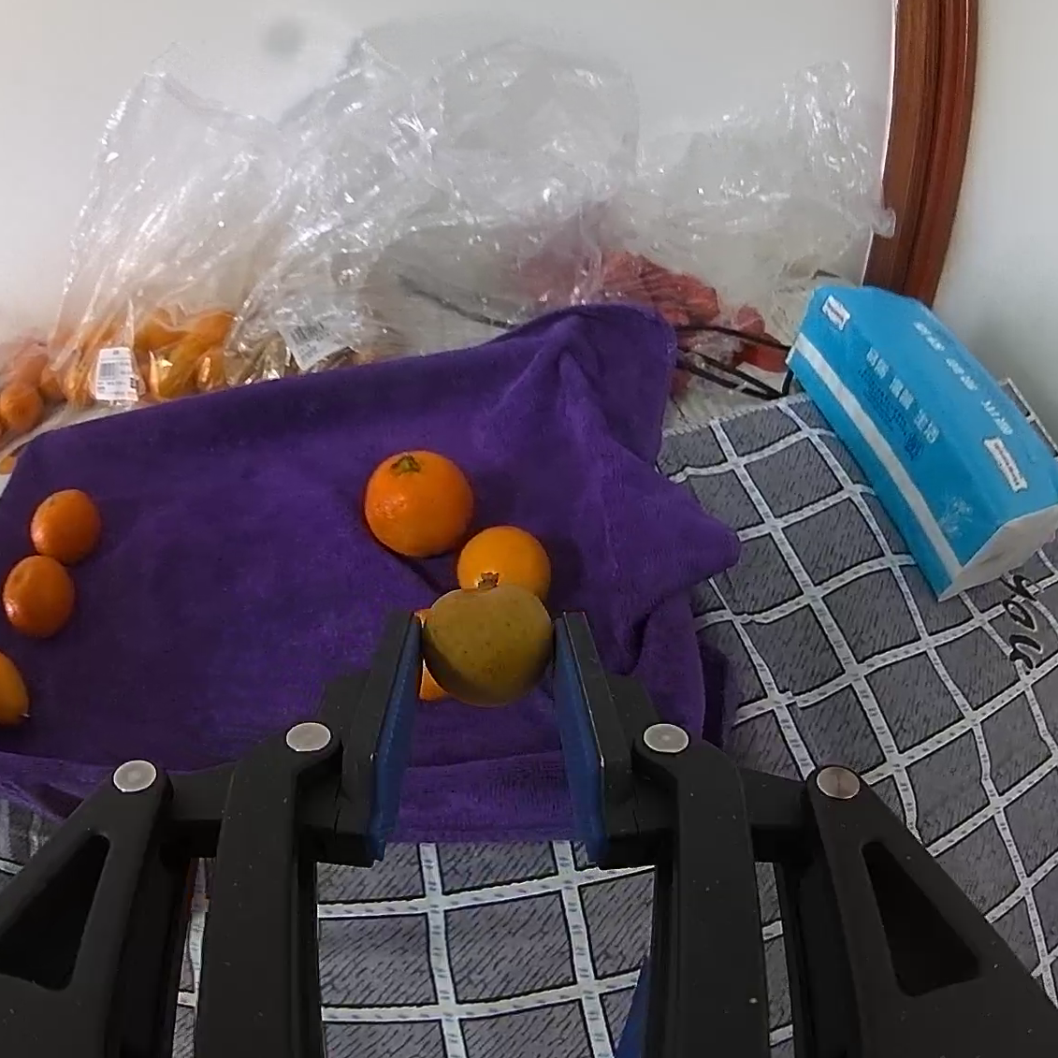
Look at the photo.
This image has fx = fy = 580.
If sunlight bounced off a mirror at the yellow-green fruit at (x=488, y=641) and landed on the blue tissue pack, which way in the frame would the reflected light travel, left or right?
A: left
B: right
B
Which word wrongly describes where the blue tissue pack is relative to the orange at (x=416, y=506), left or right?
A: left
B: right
A
